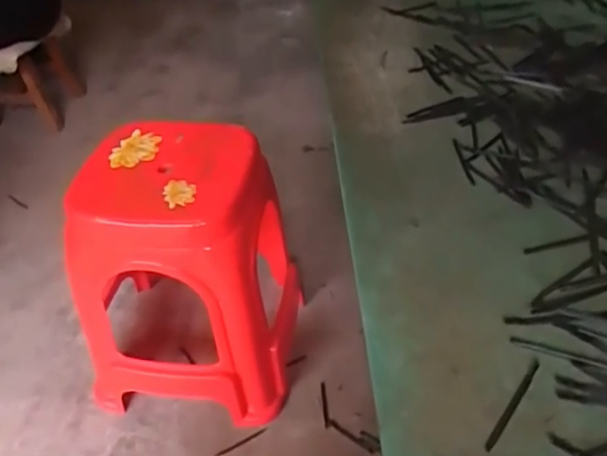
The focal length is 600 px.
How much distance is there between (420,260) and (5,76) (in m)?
1.82

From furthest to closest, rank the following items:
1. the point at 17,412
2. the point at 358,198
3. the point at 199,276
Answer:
1. the point at 17,412
2. the point at 199,276
3. the point at 358,198

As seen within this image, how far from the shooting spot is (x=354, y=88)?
3.194ft

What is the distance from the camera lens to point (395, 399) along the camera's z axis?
498 mm

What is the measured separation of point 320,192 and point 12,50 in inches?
38.98

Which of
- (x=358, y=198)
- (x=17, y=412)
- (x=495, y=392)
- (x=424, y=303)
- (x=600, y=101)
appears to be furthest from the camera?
(x=17, y=412)

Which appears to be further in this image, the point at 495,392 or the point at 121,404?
the point at 121,404

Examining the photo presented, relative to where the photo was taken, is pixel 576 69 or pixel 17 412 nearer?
pixel 576 69

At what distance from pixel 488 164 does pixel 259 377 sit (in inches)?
24.56

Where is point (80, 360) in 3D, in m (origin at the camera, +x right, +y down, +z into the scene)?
(-0.484, 0.287, 1.293)

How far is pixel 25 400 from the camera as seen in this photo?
1192 millimetres

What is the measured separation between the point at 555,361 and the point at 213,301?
0.63 m

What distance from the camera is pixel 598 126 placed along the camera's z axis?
2.580 feet

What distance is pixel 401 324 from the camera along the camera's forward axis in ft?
1.85

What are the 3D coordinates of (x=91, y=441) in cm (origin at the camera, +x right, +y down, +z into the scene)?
(-40.8, 41.0, 114.4)

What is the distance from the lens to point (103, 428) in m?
1.16

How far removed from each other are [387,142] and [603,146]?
0.27m

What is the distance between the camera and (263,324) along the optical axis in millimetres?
1094

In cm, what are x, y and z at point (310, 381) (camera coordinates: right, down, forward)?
(1.3, 30.5, 118.1)

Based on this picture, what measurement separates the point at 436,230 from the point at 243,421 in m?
0.68

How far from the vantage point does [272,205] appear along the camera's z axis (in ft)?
3.85

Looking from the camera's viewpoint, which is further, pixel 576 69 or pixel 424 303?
pixel 576 69

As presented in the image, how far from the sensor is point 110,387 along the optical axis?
44.79 inches
